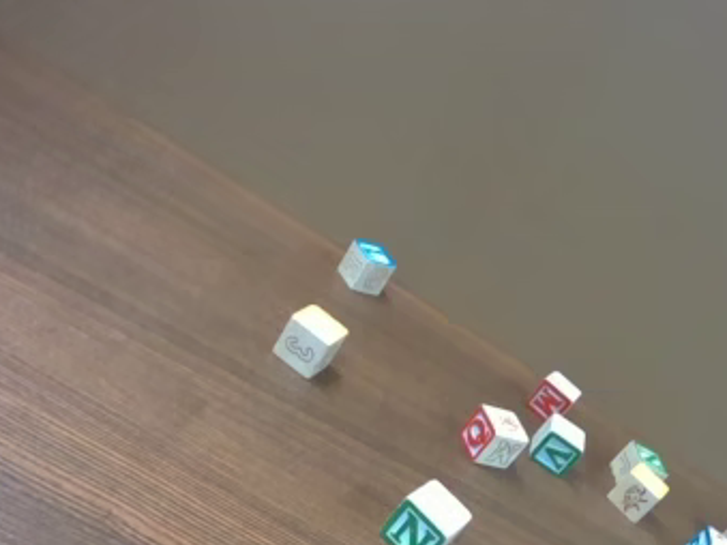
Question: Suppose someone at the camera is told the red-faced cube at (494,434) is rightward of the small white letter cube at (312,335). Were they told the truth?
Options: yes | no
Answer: yes

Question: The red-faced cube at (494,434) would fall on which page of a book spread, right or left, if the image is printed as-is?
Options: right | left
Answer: right

